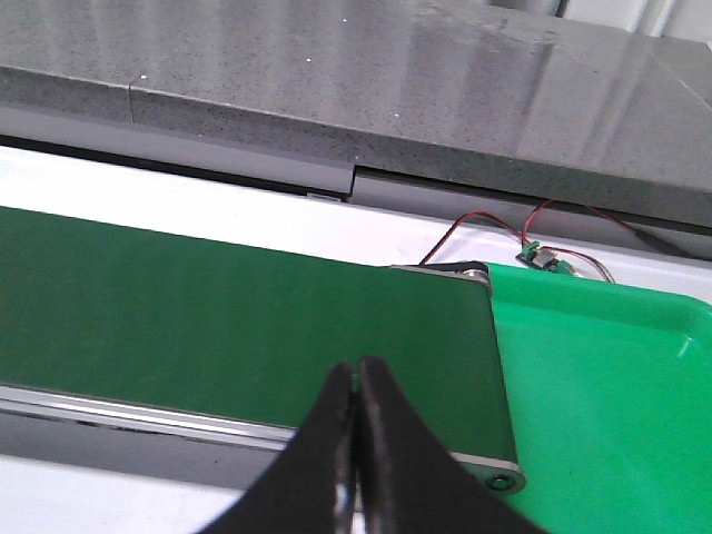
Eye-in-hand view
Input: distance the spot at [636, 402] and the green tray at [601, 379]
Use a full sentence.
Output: The distance of the spot at [636, 402] from the green tray at [601, 379] is about 2.9 centimeters.
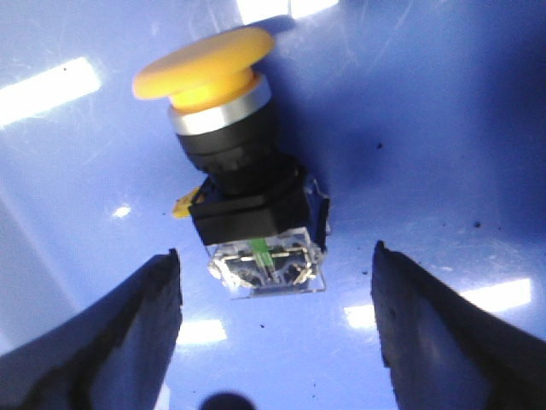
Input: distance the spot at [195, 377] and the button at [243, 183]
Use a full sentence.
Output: The distance of the spot at [195, 377] from the button at [243, 183] is about 13.6 centimeters.
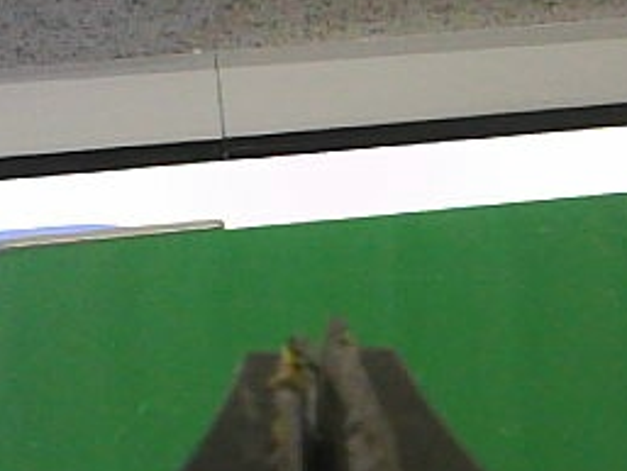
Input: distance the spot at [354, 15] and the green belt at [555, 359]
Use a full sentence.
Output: The distance of the spot at [354, 15] from the green belt at [555, 359] is about 27.0 centimeters.
